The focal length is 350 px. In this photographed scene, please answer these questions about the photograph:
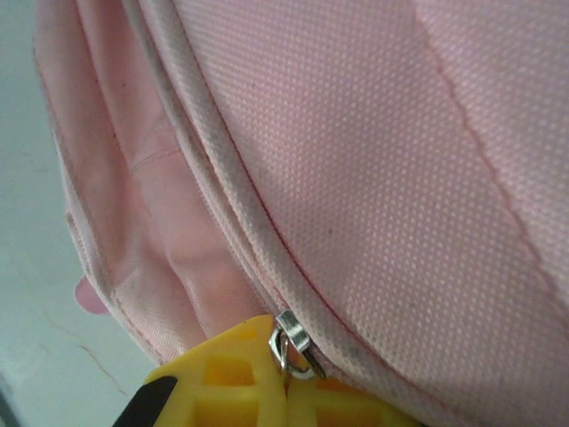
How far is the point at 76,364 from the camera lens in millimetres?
202

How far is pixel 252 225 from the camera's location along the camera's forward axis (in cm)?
6.7

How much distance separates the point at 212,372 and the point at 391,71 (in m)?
0.065

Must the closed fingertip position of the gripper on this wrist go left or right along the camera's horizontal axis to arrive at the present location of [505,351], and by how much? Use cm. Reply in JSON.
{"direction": "right", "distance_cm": 3.4}

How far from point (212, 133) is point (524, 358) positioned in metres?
0.067

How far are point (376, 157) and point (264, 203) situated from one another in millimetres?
22

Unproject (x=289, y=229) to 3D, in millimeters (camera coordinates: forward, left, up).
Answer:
(66, -1, -3)

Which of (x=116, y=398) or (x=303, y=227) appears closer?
(x=303, y=227)

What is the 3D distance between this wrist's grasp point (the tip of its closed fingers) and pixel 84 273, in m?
0.158

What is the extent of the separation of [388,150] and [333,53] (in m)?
0.019

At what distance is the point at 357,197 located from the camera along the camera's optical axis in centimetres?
6.1

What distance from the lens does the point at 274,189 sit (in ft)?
0.219

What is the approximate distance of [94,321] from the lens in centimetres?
19.9

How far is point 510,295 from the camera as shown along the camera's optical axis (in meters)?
0.055

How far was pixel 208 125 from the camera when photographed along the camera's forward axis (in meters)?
0.070

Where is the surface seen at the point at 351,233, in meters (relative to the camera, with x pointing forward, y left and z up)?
(0.062, -0.012, -0.004)

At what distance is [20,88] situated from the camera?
0.701ft

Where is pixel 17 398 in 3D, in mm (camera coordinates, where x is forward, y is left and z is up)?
(214, 164, -114)

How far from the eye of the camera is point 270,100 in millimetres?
66

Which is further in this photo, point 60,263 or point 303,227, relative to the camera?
point 60,263

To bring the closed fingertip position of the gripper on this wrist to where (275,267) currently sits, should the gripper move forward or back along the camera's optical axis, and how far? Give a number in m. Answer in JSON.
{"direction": "back", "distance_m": 0.028}

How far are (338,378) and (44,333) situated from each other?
0.217 meters

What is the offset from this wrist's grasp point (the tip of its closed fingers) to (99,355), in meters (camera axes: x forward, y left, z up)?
(0.104, 0.106, -0.047)
